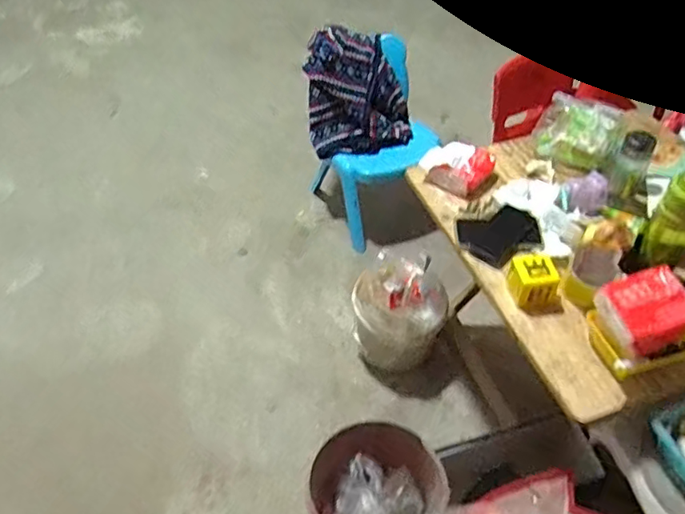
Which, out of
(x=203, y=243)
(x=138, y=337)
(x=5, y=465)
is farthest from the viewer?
(x=203, y=243)

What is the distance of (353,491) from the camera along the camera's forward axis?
1.135m

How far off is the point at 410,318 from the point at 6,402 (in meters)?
1.089

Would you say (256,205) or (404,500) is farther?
(256,205)

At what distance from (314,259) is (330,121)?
450 millimetres

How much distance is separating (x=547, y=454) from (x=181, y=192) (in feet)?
4.953

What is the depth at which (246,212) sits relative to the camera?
200.5 centimetres

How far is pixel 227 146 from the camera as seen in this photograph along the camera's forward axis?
7.338ft

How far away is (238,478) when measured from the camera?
138.6 cm

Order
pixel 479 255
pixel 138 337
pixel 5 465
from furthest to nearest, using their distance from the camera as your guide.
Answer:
pixel 138 337 > pixel 5 465 > pixel 479 255

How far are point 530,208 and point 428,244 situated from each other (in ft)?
1.632

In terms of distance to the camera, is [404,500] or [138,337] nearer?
[404,500]

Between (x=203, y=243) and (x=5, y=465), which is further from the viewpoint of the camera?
(x=203, y=243)

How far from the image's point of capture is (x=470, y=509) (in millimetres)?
1000

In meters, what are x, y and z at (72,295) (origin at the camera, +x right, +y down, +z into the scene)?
(-0.840, 0.118, 1.768)

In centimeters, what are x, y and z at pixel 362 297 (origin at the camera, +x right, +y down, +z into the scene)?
(5.3, 10.6, 148.8)

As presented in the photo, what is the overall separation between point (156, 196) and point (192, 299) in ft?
1.694

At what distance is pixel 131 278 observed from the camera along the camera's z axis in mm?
1817

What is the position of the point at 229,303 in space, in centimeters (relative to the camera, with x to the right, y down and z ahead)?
(-34.8, 14.4, 174.8)

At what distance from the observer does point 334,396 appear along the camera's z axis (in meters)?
1.506

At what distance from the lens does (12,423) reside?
1461 millimetres

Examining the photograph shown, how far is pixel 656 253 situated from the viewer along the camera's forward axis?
104.2 cm

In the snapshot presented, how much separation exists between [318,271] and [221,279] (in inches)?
12.34
